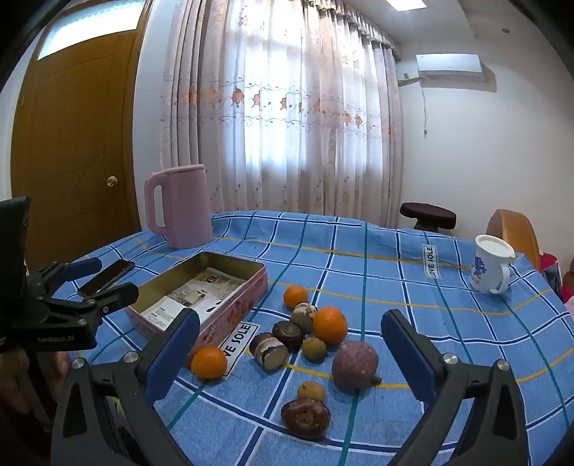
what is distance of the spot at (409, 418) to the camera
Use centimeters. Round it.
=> approx. 14 cm
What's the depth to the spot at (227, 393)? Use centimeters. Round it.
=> approx. 18 cm
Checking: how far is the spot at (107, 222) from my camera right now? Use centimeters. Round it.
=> approx. 87 cm
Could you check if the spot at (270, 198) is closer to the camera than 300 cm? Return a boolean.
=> true
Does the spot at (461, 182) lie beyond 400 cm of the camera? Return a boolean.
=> false
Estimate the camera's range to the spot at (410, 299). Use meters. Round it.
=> approx. 0.32 m
